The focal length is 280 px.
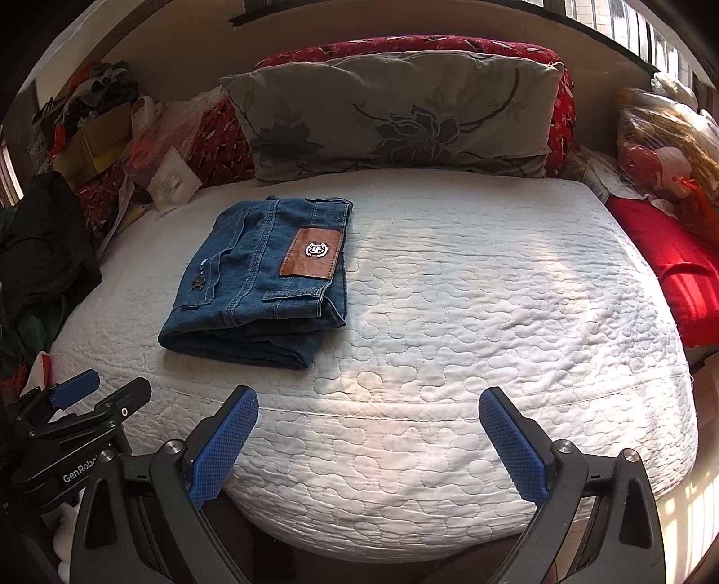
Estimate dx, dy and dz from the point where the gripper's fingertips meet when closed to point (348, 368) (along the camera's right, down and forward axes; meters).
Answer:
(-0.018, 0.018, 0.116)

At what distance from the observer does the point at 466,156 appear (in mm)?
453

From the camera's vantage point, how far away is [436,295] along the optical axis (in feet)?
0.931

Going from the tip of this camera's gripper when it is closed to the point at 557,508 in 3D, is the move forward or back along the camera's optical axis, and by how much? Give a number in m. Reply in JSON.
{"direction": "back", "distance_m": 0.087}

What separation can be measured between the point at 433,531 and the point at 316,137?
60.1 cm

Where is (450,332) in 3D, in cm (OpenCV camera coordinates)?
(8.1, 2.3, 25.7)

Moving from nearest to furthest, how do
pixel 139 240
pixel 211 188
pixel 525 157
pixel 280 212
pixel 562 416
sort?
1. pixel 562 416
2. pixel 280 212
3. pixel 525 157
4. pixel 139 240
5. pixel 211 188

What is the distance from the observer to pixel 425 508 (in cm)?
17.6

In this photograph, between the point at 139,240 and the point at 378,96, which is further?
the point at 139,240

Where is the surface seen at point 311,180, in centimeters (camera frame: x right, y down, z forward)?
(-10.8, -25.0, 49.4)

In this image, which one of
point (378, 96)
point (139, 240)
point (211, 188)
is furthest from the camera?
point (211, 188)

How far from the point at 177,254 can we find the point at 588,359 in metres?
0.601

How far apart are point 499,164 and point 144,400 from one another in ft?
2.063

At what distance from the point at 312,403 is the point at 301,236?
178 millimetres

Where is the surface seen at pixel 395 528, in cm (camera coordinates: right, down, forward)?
(2.4, 18.1, 17.4)

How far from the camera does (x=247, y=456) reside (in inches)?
8.28

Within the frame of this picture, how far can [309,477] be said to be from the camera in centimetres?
20.0

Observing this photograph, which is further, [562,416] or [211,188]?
[211,188]

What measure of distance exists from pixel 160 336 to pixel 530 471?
13.09 inches

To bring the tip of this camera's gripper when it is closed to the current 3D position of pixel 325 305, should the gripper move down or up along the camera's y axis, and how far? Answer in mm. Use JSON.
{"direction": "up", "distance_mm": 39}

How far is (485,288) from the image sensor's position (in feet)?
0.931

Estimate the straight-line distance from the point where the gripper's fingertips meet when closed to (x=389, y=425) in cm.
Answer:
10.7

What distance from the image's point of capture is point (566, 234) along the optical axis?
0.329m

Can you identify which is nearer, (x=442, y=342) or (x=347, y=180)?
(x=442, y=342)

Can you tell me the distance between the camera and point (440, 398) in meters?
0.223

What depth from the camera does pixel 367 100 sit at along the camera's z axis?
15.03 inches

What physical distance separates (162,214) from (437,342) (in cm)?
71.1
